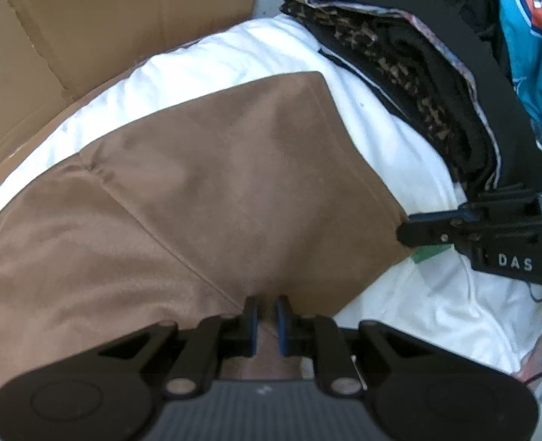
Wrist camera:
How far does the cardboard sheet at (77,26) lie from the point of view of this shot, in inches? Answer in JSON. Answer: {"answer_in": 6.1}
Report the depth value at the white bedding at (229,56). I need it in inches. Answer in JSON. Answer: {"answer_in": 9.0}
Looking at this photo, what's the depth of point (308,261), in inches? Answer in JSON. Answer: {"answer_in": 6.8}
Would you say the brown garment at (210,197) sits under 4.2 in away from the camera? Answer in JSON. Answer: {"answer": false}
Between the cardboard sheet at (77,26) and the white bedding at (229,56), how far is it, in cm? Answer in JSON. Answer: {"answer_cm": 15.0}
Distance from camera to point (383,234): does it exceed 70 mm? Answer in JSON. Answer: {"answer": true}
